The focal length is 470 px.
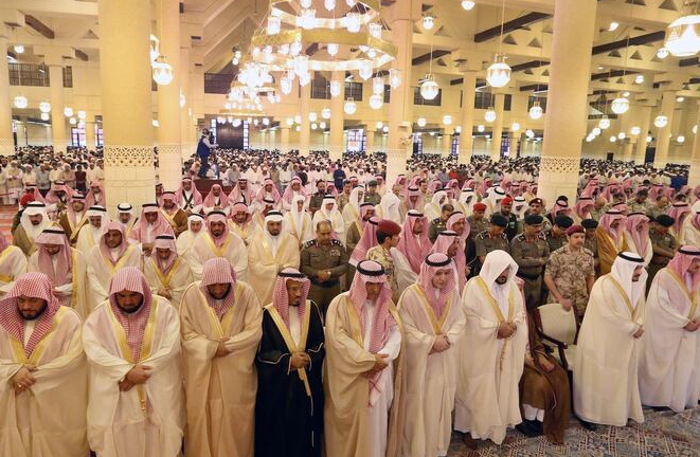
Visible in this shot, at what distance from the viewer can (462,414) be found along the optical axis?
3.71m

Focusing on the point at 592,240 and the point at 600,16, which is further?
the point at 600,16

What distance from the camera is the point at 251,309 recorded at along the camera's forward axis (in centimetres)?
308

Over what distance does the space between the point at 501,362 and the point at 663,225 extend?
402 cm

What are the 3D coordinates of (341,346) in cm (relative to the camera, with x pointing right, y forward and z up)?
(-6, 304, -76)

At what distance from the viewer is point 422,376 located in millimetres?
3328

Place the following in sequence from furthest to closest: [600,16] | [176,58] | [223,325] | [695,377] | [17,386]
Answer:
[600,16], [176,58], [695,377], [223,325], [17,386]

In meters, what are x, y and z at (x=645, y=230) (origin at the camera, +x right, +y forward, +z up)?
(3.63, 6.06, -0.02)

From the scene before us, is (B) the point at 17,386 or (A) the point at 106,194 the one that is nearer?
(B) the point at 17,386

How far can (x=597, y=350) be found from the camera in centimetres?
398

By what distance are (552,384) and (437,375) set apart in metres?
1.05

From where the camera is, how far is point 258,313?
10.1 feet

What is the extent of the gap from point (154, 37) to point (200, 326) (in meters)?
7.83

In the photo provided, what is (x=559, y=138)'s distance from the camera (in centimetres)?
806

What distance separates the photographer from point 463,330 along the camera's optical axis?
11.3 feet

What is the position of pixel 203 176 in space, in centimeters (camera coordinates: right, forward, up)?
(-453, 1440, 162)

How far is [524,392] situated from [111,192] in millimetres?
5515

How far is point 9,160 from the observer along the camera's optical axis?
47.6ft

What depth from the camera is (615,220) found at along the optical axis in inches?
240

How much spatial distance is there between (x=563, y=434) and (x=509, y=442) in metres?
0.46

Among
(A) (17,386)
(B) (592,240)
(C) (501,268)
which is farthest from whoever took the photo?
(B) (592,240)

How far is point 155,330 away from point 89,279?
75.9 inches

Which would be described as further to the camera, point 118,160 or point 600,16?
point 600,16
